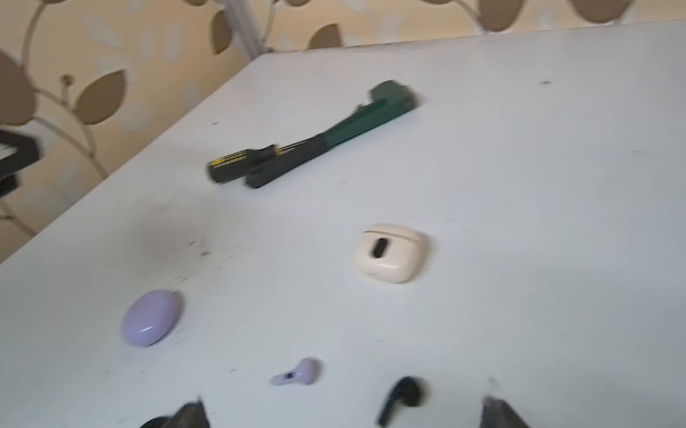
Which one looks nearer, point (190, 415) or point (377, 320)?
point (190, 415)

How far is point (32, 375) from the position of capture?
1.231 ft

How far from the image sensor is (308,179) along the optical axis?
447 millimetres

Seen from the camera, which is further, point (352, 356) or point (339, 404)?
point (352, 356)

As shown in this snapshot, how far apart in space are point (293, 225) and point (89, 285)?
0.246m

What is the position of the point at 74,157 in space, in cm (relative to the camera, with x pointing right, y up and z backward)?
(-45.1, 9.1, -66.8)

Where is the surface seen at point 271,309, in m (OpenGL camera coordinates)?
(-0.059, -0.074, -0.334)

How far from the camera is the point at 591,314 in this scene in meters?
0.245

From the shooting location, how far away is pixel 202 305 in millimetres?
364

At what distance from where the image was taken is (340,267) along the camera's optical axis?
340 mm

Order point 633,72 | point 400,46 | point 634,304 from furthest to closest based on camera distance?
point 400,46 → point 633,72 → point 634,304

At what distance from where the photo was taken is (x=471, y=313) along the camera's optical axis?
0.271 meters

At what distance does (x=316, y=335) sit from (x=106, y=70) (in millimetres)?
630

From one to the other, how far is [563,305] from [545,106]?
222 millimetres

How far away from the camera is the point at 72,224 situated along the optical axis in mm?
566

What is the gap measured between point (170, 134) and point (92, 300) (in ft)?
1.106

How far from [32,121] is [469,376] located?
70.6cm

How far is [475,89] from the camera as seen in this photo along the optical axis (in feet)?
1.518

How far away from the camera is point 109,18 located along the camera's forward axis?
0.667 meters

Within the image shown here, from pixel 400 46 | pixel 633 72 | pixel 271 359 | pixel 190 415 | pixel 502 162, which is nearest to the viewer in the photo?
pixel 190 415

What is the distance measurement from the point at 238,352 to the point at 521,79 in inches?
15.65

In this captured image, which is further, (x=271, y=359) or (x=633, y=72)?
(x=633, y=72)

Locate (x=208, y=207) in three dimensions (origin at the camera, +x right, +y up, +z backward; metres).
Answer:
(-0.160, 0.008, -0.475)
